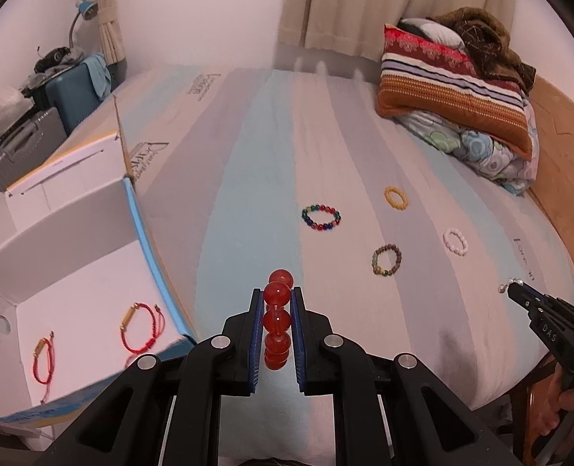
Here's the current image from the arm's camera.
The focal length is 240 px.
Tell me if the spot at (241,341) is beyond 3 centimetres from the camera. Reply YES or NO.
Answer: YES.
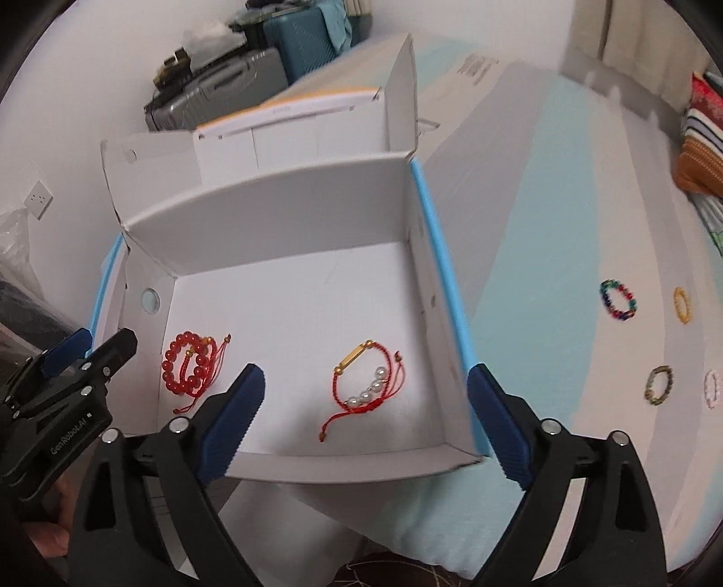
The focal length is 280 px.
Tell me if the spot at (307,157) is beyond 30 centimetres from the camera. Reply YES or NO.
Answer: YES.
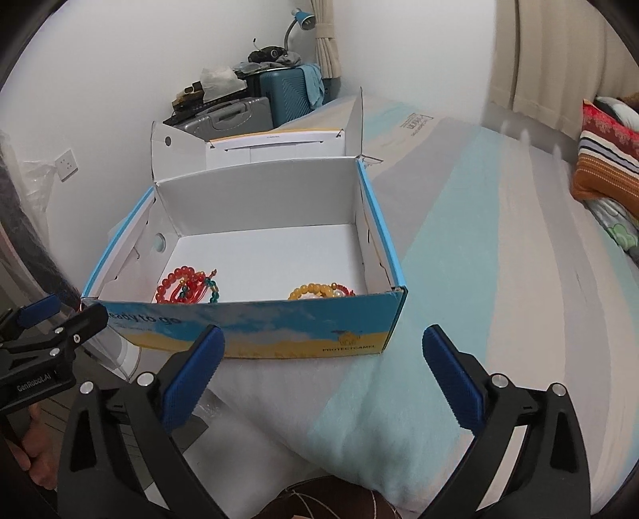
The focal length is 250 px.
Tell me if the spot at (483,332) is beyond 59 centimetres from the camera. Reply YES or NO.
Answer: NO.
